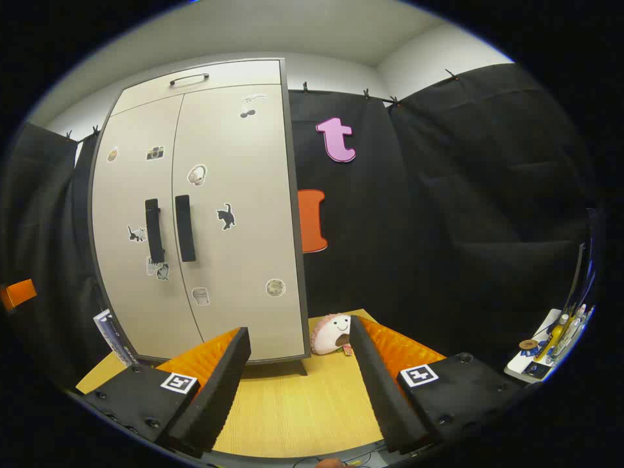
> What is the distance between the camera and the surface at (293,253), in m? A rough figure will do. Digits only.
0.45
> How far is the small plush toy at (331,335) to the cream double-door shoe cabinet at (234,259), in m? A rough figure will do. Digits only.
0.48
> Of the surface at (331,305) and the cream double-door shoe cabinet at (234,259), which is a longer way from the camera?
surface at (331,305)
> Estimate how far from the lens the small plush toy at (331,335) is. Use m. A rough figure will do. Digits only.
0.66
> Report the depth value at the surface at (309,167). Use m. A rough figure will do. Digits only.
0.87
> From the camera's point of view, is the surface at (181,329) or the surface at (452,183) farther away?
surface at (452,183)
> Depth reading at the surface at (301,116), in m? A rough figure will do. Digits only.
0.84
